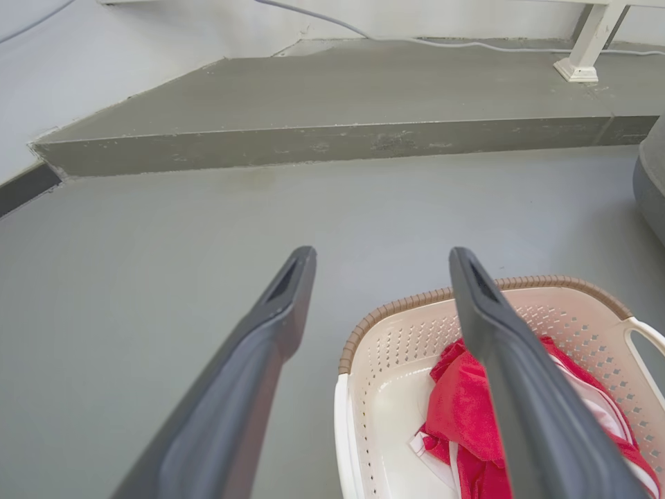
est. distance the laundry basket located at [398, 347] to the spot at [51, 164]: 25in
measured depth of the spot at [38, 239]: 22in
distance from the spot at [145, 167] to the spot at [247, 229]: 9in
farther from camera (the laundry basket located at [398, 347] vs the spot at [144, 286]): The spot at [144, 286]
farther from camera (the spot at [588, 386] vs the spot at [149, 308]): The spot at [149, 308]
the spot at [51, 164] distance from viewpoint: 24in
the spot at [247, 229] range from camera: 22in
